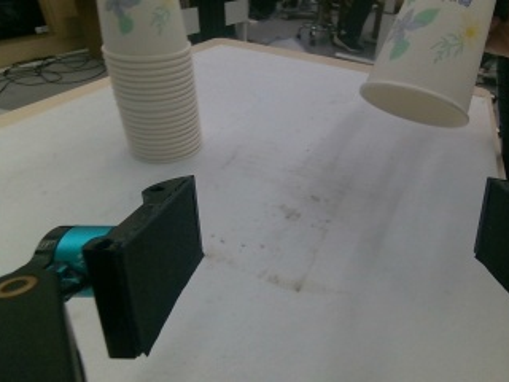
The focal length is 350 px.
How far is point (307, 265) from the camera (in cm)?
24.7
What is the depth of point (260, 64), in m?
0.60
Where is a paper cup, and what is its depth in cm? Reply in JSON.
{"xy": [417, 86], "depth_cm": 19.4}
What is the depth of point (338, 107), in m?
0.48
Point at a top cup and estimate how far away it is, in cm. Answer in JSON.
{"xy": [142, 23], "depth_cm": 26.6}
